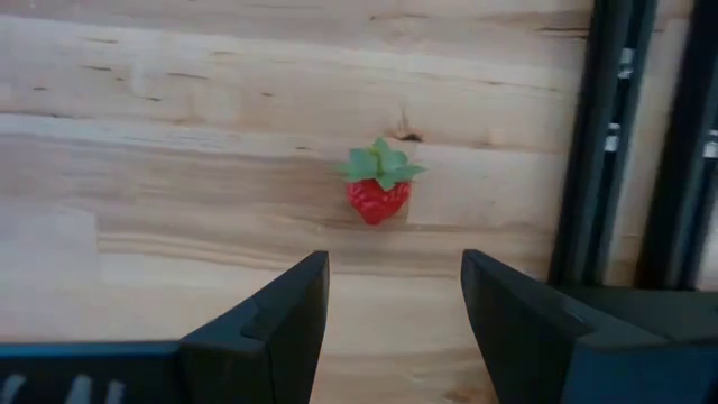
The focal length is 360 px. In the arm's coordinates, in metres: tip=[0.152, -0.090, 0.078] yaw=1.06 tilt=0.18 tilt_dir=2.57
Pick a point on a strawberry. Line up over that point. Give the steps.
Strawberry: at (380, 192)
Going straight down, the gripper lands at: (383, 214)
Offset right in the image ≈ -0.002 m
Offset up in the image ≈ 0.012 m
Image right, in the arm's axes = (cos(yaw), sin(yaw)) = (cos(1.06), sin(1.06)) = (0.489, 0.872)
Image up, in the arm's axes = (-sin(yaw), cos(yaw)) = (-0.872, 0.489)
Move = offset right * image right + offset up * image up = -0.002 * (0.489, 0.872) + 0.012 * (-0.872, 0.489) = (-0.011, 0.004) m
Goal = tip + move = (0.152, -0.090) + (-0.011, 0.004) = (0.141, -0.086) m
Distance to move = sqrt((-0.011)^2 + 0.004^2) = 0.012 m
Lined up before the move (within 0.02 m)? 0.012 < 0.02, so yes
